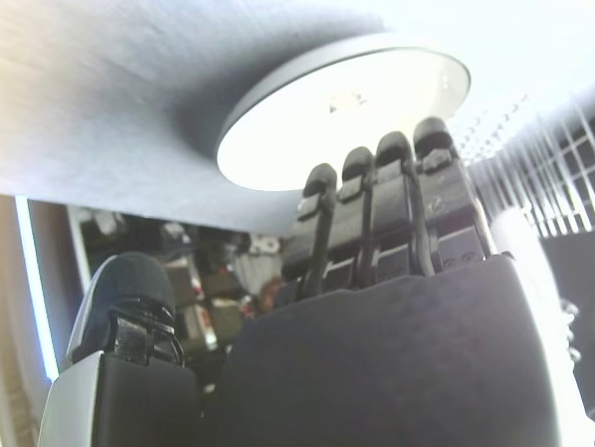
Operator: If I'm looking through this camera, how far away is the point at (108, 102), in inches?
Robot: 7.6 inches
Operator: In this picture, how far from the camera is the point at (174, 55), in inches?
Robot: 6.9 inches
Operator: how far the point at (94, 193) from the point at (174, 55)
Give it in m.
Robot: 0.172 meters
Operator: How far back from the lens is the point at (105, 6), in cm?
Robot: 13.8 centimeters
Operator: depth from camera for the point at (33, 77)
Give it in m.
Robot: 0.160 meters
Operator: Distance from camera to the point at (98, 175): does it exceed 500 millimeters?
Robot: No
